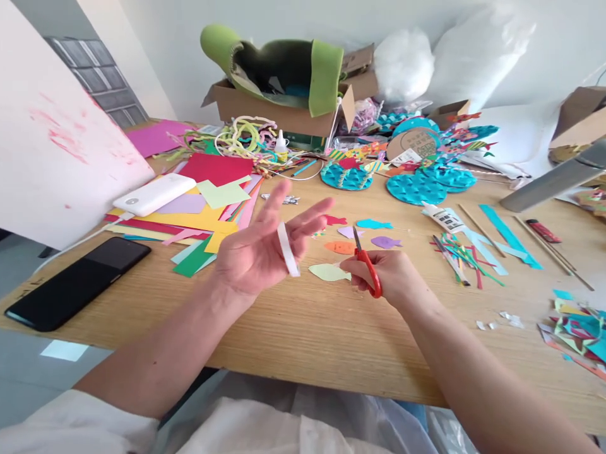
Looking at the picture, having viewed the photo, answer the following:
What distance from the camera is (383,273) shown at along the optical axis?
0.752 ft

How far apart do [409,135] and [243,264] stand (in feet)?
2.22

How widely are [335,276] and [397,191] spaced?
34.1cm

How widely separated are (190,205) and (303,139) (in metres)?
0.47

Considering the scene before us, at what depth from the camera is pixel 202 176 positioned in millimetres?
480

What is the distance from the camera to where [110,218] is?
1.199 feet

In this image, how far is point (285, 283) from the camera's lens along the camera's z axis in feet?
1.06

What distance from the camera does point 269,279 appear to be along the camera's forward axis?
0.663ft

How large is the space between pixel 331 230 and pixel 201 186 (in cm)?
32.8

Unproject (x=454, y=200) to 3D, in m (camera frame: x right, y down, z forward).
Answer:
(0.389, -0.091, 0.511)

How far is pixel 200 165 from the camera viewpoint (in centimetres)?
49.8

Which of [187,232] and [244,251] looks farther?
[187,232]

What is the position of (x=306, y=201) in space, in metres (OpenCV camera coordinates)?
(0.009, -0.081, 0.472)

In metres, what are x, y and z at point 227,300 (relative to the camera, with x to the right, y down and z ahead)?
(-0.075, 0.097, 0.195)

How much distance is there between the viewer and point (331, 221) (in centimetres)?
42.4

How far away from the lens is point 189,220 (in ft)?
1.26

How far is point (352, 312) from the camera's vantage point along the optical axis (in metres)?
0.29

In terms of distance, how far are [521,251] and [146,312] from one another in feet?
2.25

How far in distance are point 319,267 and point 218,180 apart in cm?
35.8
